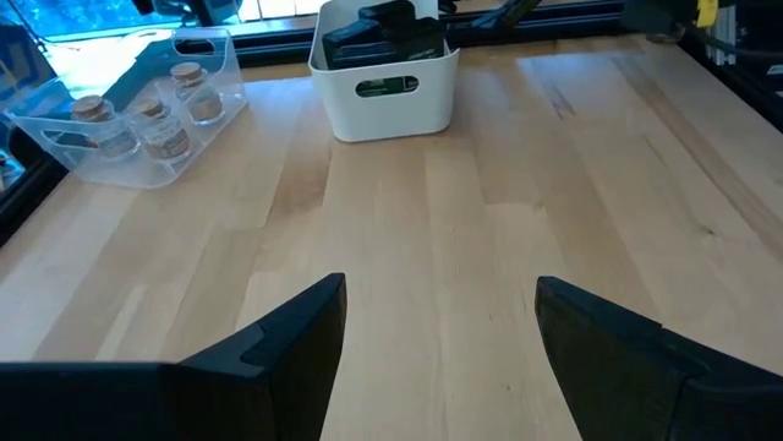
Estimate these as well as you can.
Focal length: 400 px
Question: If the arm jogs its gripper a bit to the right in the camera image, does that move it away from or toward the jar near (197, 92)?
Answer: away from

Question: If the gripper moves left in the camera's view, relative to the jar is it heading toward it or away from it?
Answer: toward it

